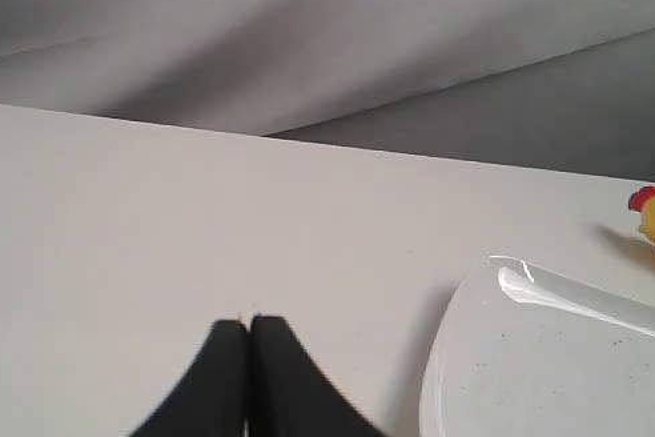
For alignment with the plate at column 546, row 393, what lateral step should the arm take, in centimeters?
Right 17.0 centimeters
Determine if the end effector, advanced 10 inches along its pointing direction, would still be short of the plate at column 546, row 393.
No
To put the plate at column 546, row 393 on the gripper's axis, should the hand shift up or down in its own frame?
Down
